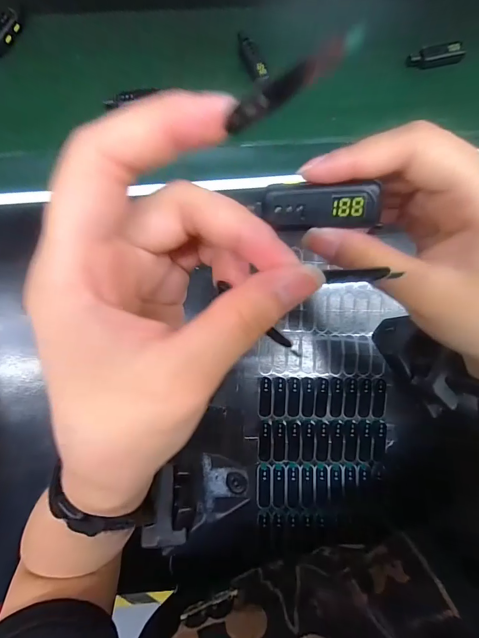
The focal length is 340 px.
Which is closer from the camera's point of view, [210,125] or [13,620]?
[210,125]

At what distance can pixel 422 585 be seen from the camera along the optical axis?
175 mm

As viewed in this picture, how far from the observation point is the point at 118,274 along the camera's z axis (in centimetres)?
9.5

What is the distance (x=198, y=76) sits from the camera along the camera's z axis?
1.571 ft

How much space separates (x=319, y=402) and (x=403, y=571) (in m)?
0.14

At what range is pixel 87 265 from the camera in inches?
3.43

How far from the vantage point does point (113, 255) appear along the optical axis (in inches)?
3.58

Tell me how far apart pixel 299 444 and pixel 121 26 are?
508 millimetres

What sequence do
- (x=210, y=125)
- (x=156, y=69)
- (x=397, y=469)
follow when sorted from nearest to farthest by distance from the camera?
1. (x=210, y=125)
2. (x=397, y=469)
3. (x=156, y=69)

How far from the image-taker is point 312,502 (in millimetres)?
311

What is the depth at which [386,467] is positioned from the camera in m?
0.31

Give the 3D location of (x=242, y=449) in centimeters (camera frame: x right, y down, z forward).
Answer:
(0.3, 12.0, 31.1)

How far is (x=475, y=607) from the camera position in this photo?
0.515ft

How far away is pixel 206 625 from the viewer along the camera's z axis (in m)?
0.19

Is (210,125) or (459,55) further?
(459,55)

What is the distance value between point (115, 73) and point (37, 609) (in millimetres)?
529

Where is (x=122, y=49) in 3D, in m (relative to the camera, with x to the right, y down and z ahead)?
(-0.141, -0.327, 0.423)

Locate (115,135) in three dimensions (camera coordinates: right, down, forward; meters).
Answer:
(-0.029, -0.044, 0.083)

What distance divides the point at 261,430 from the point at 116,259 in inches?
10.00

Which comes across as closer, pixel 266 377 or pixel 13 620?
pixel 13 620

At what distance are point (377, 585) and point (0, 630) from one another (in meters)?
0.21

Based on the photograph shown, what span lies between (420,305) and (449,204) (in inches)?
1.50

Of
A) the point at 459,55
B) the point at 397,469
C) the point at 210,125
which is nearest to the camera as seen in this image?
the point at 210,125
